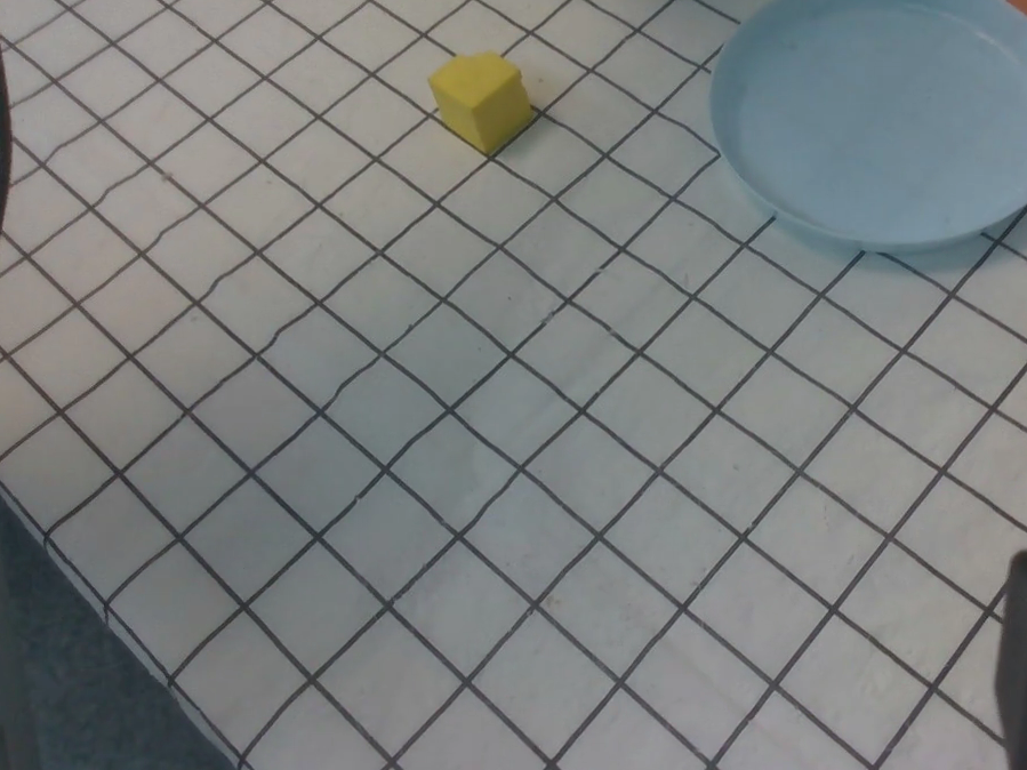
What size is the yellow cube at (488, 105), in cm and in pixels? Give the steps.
Real size ≈ 4.9 cm
Endpoints: (453, 59), (512, 136)
Size in pixels = √((512 − 453)² + (136 − 59)²) = 97 px
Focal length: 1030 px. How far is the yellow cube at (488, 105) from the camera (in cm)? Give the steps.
Depth = focal length × real size ÷ size in pixels = 1030 × 4.9 ÷ 97 = 52.0 cm
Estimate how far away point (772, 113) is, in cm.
56.5
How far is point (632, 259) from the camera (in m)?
0.526
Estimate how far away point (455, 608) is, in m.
0.441
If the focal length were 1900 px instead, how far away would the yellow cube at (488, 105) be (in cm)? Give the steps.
Depth = focal length × real size ÷ size in pixels = 1900 × 4.9 ÷ 97 = 96.0 cm
